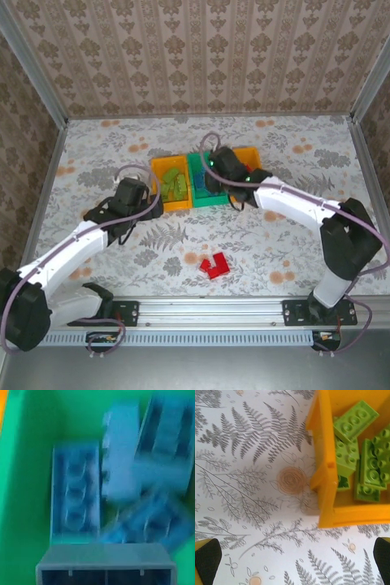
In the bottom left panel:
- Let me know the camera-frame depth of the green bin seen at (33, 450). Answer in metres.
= 0.200
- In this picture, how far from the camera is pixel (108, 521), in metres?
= 0.225
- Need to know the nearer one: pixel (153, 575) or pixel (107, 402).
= pixel (153, 575)
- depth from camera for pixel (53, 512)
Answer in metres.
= 0.220
